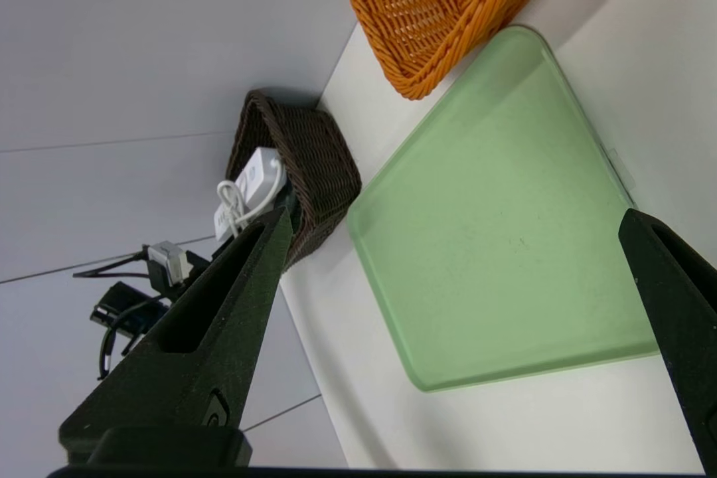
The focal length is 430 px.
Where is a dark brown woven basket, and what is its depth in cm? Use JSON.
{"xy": [296, 130], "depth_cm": 53.5}
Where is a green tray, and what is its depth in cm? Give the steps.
Location: (488, 211)
Opposite edges: (439, 101), (550, 369)
Apparent size = √((550 - 439)² + (369 - 101)²) = 290 px
Actual size ≈ 27.3 cm
Distance from the camera = focal length · actual size / apparent size = 430 · 27.3 / 290 = 40.5 cm
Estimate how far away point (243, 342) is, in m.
0.086
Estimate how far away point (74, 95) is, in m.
0.437
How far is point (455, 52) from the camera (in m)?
0.282
